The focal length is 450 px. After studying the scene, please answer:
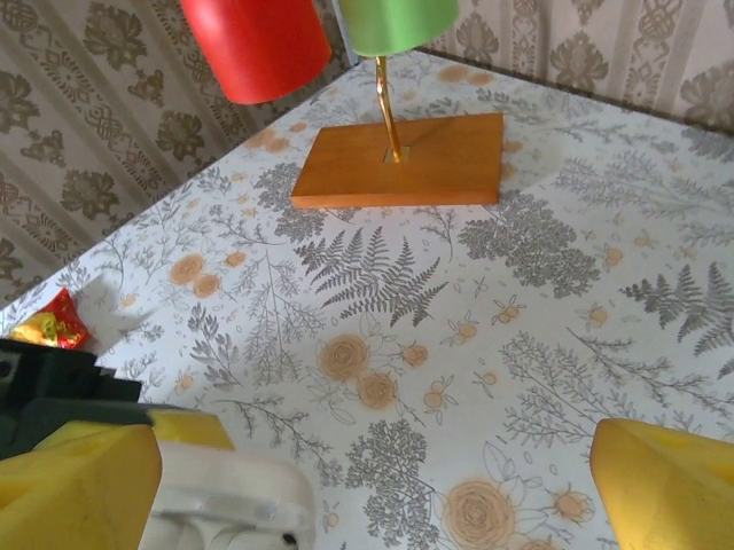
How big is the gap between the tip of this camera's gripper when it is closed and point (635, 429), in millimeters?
50

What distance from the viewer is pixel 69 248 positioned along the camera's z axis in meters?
0.60

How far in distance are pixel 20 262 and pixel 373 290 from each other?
484 mm

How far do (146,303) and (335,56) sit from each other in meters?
0.49

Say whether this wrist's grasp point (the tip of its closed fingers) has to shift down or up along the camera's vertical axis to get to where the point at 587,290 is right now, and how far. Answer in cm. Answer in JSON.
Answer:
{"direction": "up", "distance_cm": 2.3}

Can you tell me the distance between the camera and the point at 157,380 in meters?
0.39

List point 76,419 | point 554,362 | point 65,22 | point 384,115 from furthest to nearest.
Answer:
point 65,22, point 384,115, point 554,362, point 76,419

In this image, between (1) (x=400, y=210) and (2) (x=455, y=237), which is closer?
(2) (x=455, y=237)

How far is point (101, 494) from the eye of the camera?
7.5 cm

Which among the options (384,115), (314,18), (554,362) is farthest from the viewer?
(384,115)

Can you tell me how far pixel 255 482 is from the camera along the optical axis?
12.2 centimetres

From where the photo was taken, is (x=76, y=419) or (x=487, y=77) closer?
(x=76, y=419)

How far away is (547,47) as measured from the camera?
499 millimetres

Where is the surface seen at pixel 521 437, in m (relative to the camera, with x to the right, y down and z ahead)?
(0.098, 0.105, 0.288)

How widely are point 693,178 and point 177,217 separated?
530 mm

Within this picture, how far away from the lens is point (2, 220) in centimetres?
53.3

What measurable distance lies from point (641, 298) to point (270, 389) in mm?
290

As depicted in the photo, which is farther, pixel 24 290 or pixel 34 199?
pixel 24 290

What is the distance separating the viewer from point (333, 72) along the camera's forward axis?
727 mm

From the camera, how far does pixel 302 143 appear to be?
56.0cm

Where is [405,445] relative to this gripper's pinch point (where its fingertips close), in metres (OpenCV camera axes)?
(0.023, 0.080, 0.211)

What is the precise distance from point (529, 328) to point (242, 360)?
0.768ft

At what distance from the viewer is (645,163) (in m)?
0.41

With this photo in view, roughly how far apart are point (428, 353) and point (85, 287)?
39.4 cm

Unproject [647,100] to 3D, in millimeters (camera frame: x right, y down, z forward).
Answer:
(282, -178, 451)

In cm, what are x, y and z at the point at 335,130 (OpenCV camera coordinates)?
(-4.1, -17.1, 52.9)

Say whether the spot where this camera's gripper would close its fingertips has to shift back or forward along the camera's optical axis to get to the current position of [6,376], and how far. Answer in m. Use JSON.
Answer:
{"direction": "forward", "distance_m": 0.061}
